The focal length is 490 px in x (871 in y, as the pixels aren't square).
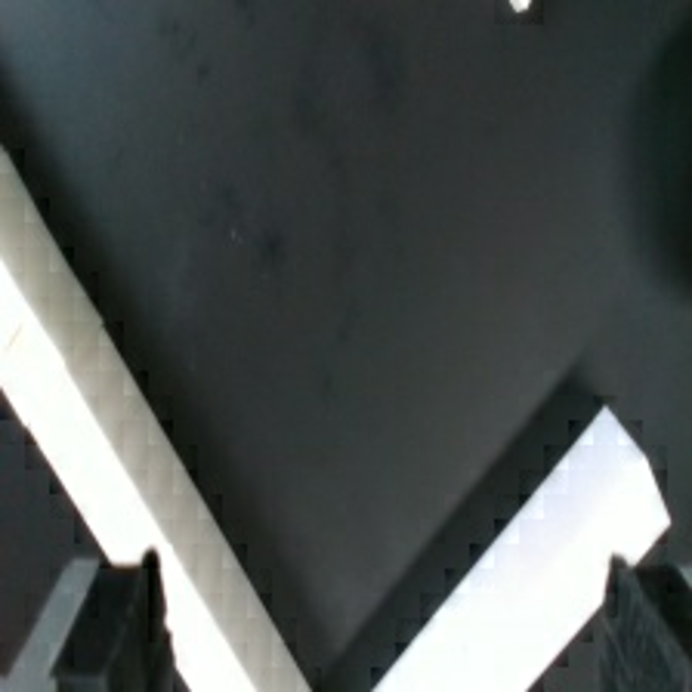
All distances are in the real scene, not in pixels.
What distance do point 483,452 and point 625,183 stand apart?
8.4 cm

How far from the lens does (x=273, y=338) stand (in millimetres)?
203

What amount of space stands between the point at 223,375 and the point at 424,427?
0.087 m

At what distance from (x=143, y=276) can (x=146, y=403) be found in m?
0.030

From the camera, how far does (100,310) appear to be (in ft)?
0.650

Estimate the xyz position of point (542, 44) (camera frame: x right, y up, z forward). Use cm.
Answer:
(7.3, 6.4, 18.7)

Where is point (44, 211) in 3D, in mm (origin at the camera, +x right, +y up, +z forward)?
(-119, 28, 191)

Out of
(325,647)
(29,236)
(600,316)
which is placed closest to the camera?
(29,236)

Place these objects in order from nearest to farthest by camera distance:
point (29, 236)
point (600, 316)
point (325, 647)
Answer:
1. point (29, 236)
2. point (600, 316)
3. point (325, 647)

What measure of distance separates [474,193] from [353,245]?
0.050 m

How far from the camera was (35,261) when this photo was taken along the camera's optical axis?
0.178 metres

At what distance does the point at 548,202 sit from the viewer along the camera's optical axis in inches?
7.77

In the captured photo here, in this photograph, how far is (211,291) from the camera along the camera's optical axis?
199 millimetres

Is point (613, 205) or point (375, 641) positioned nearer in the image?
point (613, 205)

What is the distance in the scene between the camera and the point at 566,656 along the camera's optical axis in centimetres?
23.3

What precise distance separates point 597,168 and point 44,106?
21.5 centimetres

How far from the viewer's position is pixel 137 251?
0.640ft

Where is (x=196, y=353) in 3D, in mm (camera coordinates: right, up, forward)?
(-64, -3, 202)

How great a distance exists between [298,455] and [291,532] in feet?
0.070

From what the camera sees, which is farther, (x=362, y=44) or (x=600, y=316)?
(x=600, y=316)

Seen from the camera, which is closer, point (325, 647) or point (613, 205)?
point (613, 205)

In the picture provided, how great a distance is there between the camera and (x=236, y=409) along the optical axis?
0.680 feet

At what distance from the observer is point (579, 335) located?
20.7cm
